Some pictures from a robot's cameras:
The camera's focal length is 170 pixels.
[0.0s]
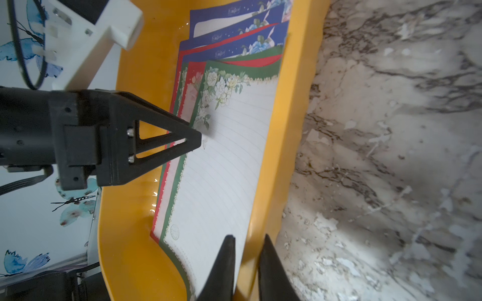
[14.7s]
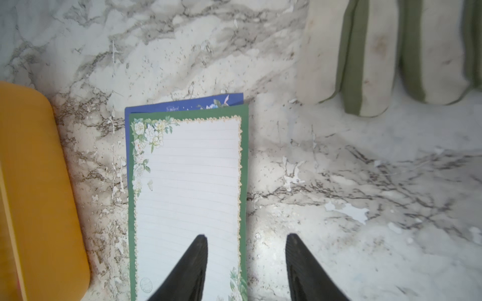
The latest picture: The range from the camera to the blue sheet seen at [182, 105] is 19.9 cm.
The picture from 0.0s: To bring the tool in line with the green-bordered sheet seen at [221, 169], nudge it left.
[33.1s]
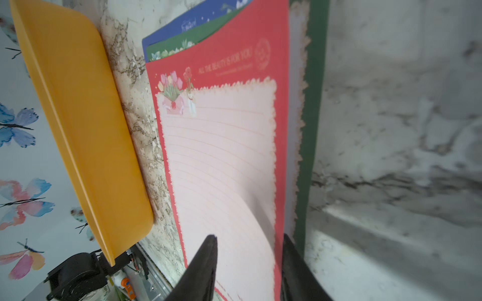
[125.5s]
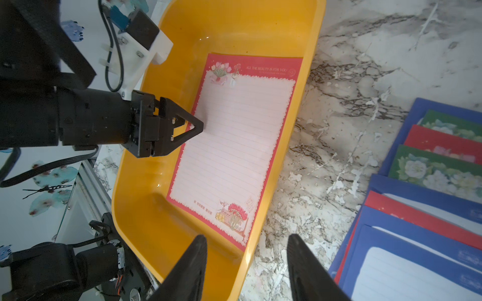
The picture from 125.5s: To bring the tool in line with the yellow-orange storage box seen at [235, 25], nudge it left.
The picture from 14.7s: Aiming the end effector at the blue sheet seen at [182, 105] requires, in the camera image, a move up.
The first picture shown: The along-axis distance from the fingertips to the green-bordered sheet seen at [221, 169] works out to 8.7 cm.
